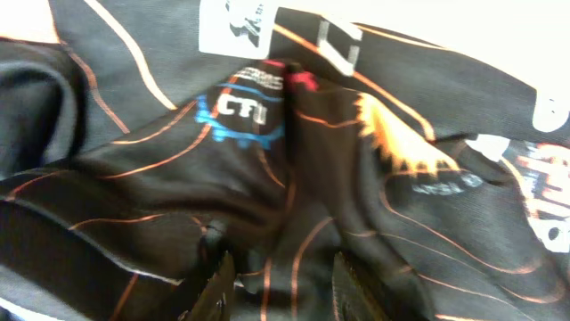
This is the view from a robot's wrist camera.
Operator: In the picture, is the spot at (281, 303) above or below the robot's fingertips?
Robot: Below.
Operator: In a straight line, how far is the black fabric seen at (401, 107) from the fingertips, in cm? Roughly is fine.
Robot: ~6 centimeters.
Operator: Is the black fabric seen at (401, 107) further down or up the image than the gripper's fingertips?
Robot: Up.
